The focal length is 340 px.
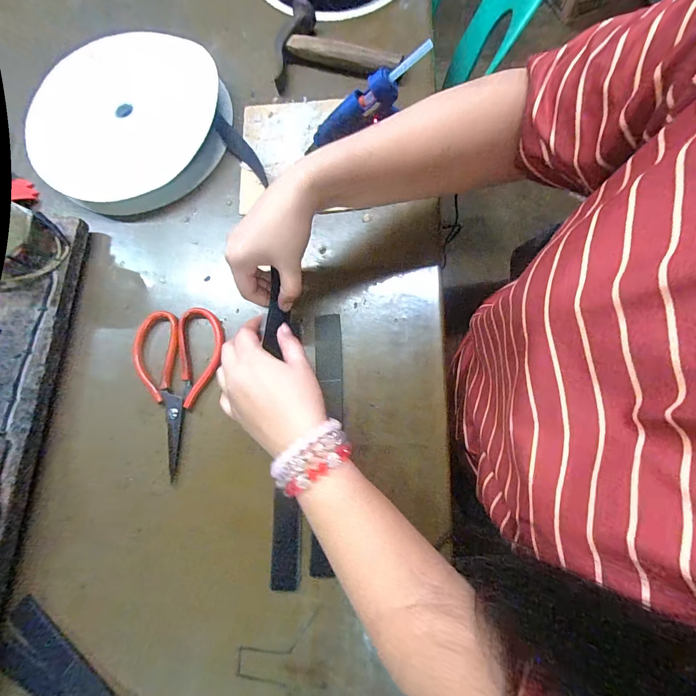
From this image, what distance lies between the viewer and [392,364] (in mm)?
361

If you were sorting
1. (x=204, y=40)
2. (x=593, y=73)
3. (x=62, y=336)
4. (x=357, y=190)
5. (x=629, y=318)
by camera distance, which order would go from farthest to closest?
(x=204, y=40) → (x=62, y=336) → (x=357, y=190) → (x=593, y=73) → (x=629, y=318)

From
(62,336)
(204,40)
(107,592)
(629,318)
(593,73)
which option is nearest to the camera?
(629,318)

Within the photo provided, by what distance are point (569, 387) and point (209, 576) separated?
0.342 metres

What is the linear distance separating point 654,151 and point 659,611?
0.718 feet

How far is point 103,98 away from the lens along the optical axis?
0.427 metres

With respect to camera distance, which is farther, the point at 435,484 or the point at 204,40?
the point at 204,40

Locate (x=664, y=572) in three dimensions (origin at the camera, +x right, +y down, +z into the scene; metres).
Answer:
(0.128, 0.091, 0.138)

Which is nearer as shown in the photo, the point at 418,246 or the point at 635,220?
the point at 635,220

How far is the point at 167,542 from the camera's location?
329 millimetres

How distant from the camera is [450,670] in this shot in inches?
7.68

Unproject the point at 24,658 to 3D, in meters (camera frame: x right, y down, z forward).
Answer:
(-0.291, 0.279, 0.306)

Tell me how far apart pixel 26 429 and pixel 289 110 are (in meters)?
0.465

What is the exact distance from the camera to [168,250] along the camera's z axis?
1.349ft

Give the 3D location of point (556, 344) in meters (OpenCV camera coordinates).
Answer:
(0.122, -0.002, 0.199)

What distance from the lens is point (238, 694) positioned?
0.975 feet

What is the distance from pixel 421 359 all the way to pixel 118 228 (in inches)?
15.59

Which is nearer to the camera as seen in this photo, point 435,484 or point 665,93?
point 665,93

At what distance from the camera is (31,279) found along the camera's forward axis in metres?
0.370

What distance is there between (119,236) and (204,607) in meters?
0.415

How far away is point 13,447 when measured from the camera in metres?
0.335

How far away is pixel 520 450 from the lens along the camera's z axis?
21.6 centimetres

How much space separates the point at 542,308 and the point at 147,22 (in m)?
1.111
